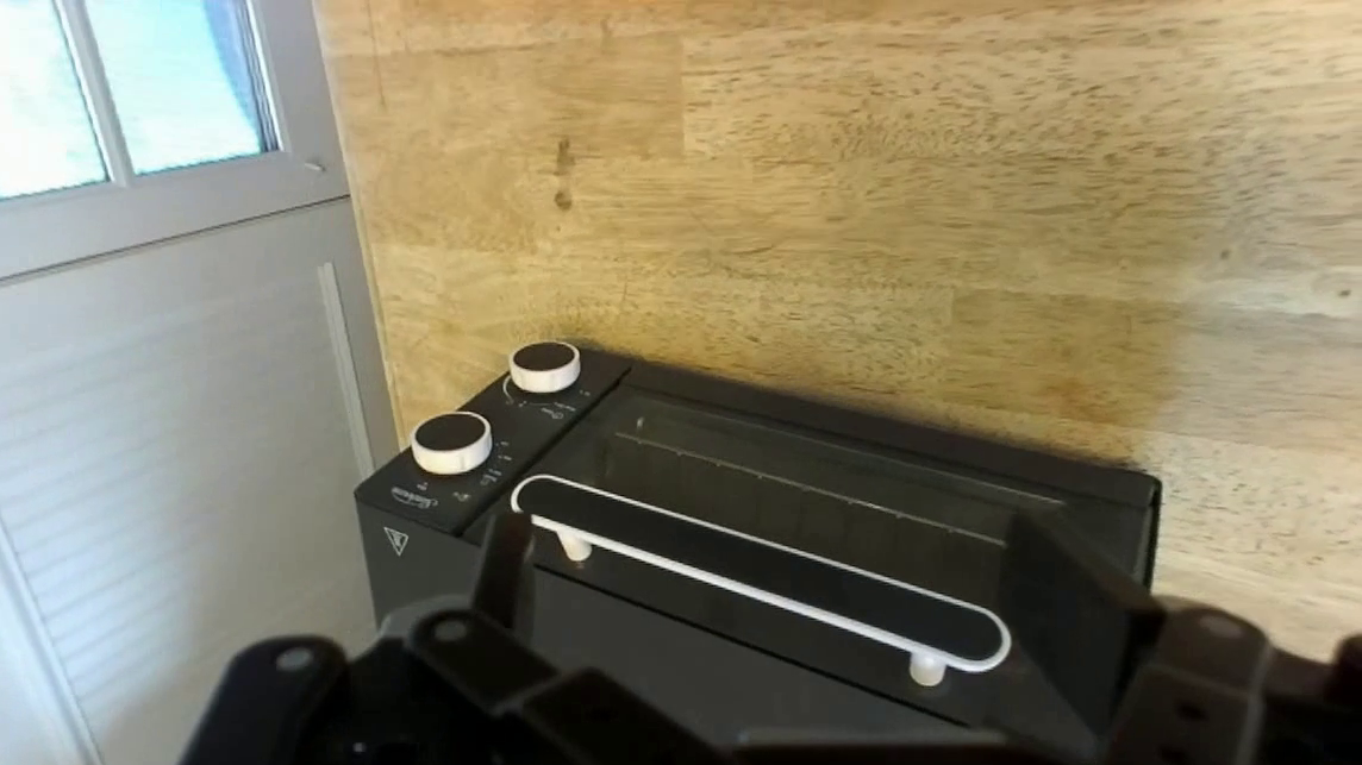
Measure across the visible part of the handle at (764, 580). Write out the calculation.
Physical size ≈ 19.9 cm
Endpoints: (512, 494), (999, 662)
Size in the image = √((999 - 512)² + (662 - 494)²) = 515 px
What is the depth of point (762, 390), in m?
0.504
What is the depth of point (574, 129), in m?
0.530
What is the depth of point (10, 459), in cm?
138.9
